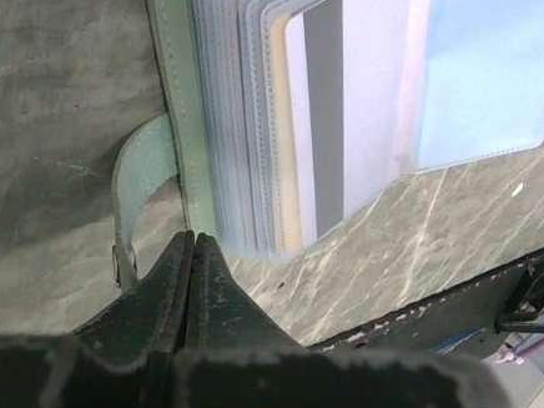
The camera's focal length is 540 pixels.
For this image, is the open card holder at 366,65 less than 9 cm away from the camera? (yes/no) no
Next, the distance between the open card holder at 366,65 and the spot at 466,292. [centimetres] 27.6 cm
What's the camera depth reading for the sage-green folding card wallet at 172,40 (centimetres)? 12.9 cm
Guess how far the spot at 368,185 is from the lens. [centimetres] 19.1 cm
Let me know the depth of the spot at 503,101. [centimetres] 19.7 cm
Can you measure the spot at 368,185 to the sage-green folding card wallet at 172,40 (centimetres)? 9.1 cm
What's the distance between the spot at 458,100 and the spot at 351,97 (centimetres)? 5.5 cm
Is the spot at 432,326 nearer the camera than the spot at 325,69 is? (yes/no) no
